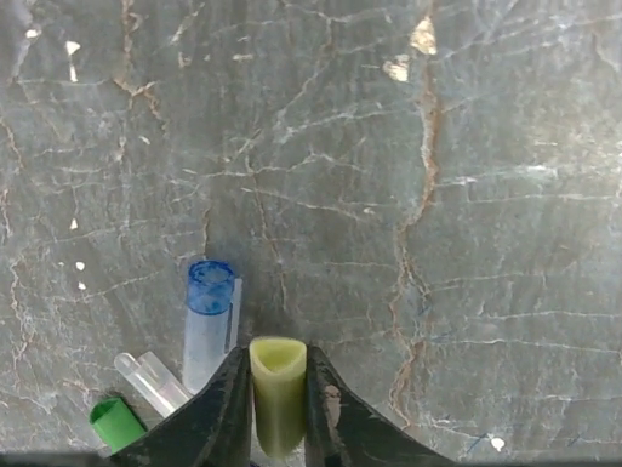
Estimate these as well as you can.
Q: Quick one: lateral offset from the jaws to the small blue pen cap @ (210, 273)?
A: That's 18 millimeters left.
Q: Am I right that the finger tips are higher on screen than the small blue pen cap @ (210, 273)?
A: No.
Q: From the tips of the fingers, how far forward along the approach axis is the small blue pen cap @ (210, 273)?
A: Something like 14 millimeters.
